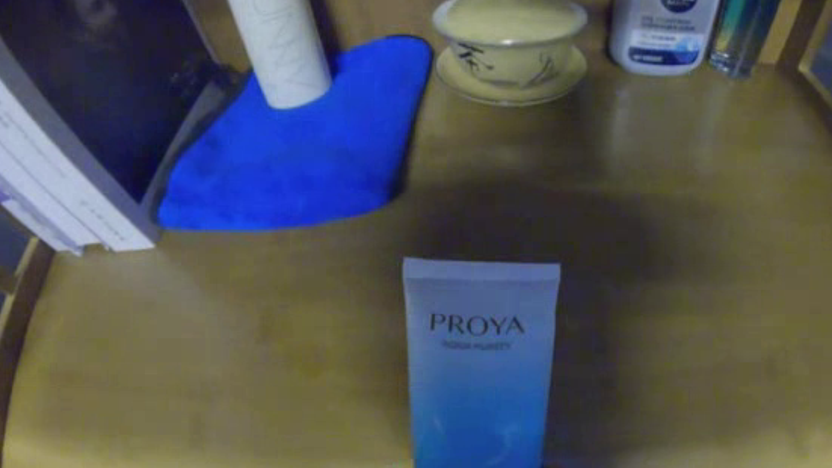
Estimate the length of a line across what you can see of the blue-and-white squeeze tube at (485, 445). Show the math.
Real size ≈ 3.3 cm
Opposite edges: (412, 443), (542, 448)
Apparent size = √((542 − 412)² + (448 − 443)²) = 130 px
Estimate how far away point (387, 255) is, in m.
0.213
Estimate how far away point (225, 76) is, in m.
0.277
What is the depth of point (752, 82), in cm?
28.0
